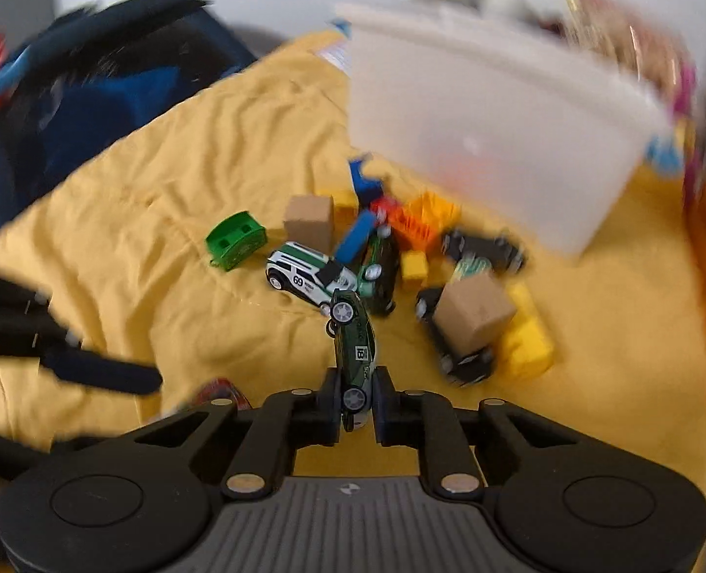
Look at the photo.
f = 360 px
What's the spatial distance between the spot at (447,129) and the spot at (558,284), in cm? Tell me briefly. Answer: Around 14.7 centimetres.
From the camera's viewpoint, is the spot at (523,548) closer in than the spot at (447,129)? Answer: yes
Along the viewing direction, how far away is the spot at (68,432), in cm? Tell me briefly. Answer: 15.3 centimetres from the camera.
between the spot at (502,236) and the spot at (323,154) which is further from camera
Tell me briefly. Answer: The spot at (323,154), it's more distant.
